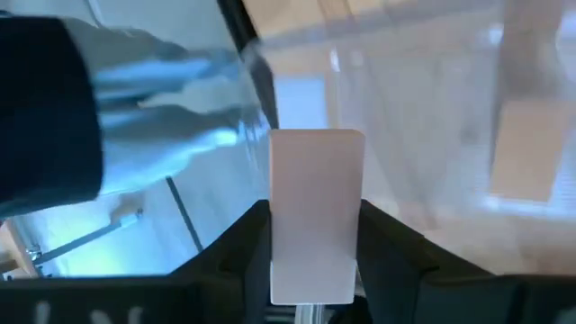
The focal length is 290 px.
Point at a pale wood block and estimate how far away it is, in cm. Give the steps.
Location: (315, 211)
Edges: (272, 216), (358, 216)
Size in the image = 358 - 272 = 86 px
Actual size ≈ 2.7 cm
Distance from the camera = focal length · actual size / size in the image = 290 · 2.7 / 86 = 9.1 cm
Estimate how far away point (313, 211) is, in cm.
8.9
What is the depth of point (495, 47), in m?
0.180
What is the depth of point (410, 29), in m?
0.208
